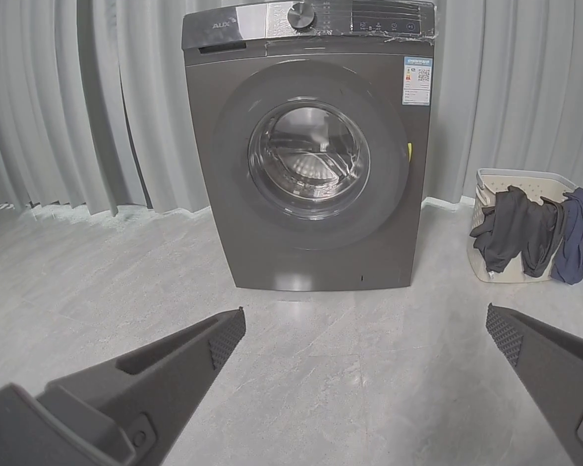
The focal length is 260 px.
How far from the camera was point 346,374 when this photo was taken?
0.628 m

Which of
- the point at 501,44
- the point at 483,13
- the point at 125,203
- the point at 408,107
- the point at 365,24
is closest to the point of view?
the point at 365,24

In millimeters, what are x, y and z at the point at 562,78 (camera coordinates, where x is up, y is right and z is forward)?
(728, 1319, 659)

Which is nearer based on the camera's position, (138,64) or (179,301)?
(179,301)

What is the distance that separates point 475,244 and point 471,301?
0.201 metres

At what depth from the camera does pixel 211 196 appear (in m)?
0.725

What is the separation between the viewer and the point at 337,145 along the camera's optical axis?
588mm

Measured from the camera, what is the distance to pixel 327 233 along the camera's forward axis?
682 mm

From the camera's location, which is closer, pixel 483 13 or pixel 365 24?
pixel 365 24

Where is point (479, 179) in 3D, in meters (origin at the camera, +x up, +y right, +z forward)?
(0.163, 0.617, 0.695)

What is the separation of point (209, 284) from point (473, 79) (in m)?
1.380

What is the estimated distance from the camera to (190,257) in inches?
44.51

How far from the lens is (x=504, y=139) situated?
0.969 m

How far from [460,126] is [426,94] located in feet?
2.318

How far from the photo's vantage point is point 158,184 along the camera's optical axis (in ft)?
4.558

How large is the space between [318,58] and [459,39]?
84.7 centimetres

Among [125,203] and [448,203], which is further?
[125,203]

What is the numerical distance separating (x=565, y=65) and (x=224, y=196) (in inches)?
64.79

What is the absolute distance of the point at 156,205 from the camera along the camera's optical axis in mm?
1446

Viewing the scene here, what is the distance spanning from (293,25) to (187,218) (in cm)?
119.1

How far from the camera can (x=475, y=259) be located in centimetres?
77.4

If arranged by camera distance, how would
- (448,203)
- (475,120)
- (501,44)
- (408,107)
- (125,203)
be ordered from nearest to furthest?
1. (408,107)
2. (501,44)
3. (475,120)
4. (448,203)
5. (125,203)

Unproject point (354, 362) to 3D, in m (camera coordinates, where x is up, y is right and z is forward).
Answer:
(-0.348, 0.148, 0.649)
